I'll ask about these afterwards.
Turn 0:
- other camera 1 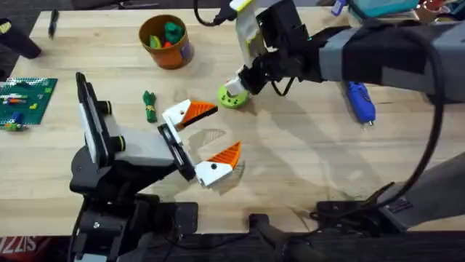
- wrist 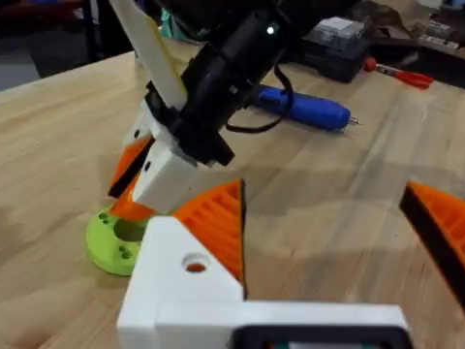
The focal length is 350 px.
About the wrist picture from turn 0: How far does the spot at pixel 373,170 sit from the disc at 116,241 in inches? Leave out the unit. 15
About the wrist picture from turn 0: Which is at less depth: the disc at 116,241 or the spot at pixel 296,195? disc at 116,241
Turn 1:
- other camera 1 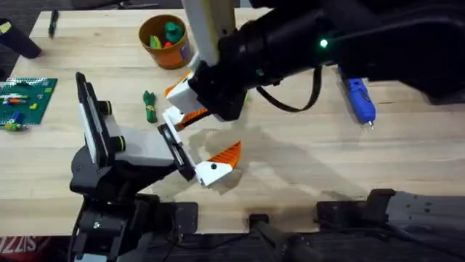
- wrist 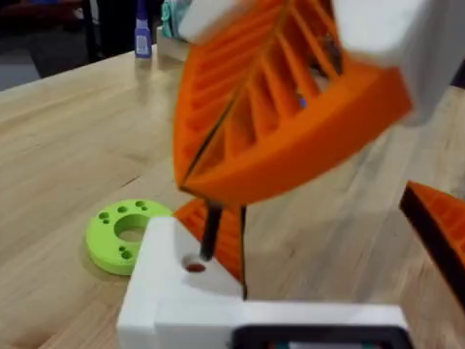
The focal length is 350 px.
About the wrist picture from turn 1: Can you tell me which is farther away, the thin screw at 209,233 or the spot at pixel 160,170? spot at pixel 160,170
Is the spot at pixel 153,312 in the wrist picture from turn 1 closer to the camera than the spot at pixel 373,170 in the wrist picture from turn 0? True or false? true
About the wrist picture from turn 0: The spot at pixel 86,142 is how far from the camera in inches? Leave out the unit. 20
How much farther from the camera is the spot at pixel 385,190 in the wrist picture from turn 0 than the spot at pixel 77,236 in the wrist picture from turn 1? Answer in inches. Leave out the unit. 5
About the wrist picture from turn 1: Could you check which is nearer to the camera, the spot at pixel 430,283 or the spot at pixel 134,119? spot at pixel 430,283
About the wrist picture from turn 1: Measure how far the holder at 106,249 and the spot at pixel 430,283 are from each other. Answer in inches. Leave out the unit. 13
